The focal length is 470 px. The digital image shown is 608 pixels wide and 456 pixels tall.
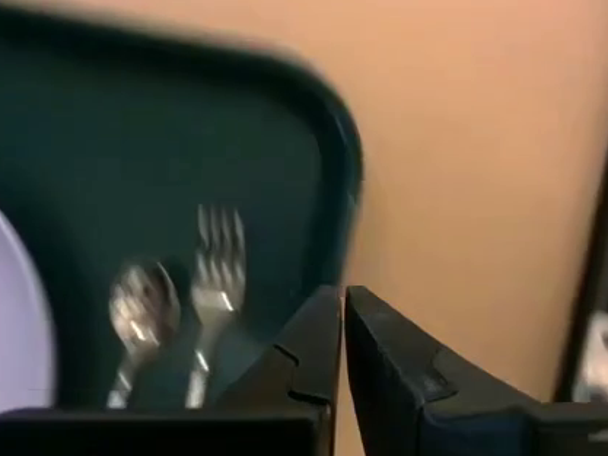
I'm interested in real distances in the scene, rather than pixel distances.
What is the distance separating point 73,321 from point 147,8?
0.633 ft

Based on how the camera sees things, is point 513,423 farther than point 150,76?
No

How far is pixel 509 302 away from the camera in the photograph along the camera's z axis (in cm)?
26.9

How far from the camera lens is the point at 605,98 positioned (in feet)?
0.900

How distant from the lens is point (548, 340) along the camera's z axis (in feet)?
0.872

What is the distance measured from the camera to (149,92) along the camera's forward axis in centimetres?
27.1

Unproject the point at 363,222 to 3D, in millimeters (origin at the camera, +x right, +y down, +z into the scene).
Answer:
(35, -3, 276)

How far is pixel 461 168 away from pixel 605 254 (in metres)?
0.089

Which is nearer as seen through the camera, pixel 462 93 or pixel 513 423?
pixel 513 423

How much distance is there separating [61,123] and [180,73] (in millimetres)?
77

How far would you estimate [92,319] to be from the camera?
26.4 cm

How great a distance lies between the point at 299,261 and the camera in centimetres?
25.9

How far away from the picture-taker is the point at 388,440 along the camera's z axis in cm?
7.3

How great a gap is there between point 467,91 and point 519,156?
0.049m

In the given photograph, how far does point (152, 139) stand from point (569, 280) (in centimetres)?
25.3

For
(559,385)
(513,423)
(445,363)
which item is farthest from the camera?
(559,385)

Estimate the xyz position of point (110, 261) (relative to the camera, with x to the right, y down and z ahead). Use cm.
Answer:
(-11.0, 1.9, 26.8)

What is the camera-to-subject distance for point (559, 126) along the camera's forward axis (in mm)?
275

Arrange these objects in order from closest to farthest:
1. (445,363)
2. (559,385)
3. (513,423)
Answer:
(513,423)
(445,363)
(559,385)

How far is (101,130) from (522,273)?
25.7 cm

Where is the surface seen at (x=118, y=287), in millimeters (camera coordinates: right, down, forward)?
(-104, 34, 266)

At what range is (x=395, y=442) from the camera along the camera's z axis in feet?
0.229
